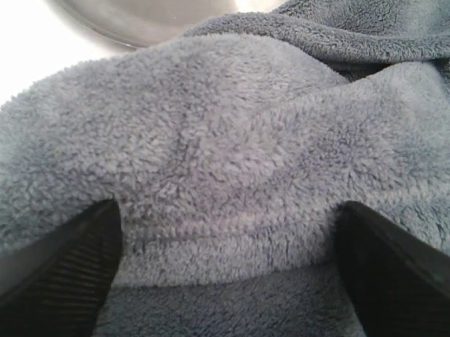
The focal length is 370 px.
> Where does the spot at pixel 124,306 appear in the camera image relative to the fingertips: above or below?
below
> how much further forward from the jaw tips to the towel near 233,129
0.2 inches
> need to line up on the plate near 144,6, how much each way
left: 2.2 inches and up: 2.9 inches
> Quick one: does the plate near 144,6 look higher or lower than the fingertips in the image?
higher
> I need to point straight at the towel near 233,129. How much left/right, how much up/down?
right: 0.0 inches and up: 1.5 inches
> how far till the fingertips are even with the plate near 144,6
7.0 inches
